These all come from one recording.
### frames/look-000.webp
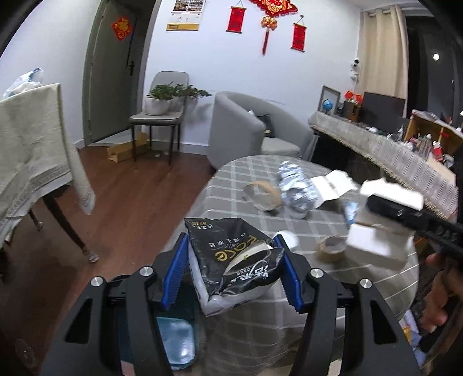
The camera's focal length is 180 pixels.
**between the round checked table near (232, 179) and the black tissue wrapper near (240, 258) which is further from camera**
The round checked table.

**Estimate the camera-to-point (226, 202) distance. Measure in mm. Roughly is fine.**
269 mm.

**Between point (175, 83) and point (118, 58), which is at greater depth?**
Point (118, 58).

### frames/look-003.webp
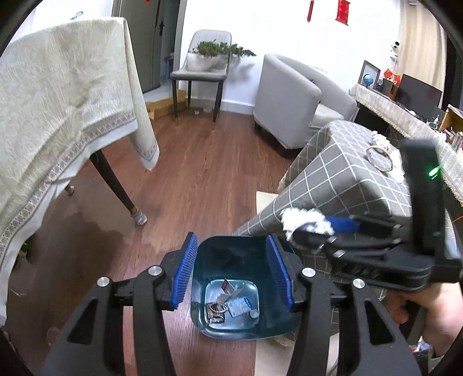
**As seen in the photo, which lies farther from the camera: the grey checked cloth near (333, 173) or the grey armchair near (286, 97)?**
The grey armchair.

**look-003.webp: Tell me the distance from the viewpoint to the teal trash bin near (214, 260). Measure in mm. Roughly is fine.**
472 mm.

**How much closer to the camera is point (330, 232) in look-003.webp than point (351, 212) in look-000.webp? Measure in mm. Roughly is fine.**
95 mm.

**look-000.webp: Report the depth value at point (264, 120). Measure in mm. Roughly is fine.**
1438 mm.

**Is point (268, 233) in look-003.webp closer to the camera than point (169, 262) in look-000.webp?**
No.

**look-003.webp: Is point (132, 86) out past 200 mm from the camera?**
Yes.

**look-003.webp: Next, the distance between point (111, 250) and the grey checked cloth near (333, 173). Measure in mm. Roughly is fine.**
756 mm.

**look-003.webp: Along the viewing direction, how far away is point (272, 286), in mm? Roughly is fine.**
462 mm.

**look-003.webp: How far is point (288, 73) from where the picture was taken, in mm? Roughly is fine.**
861 mm.

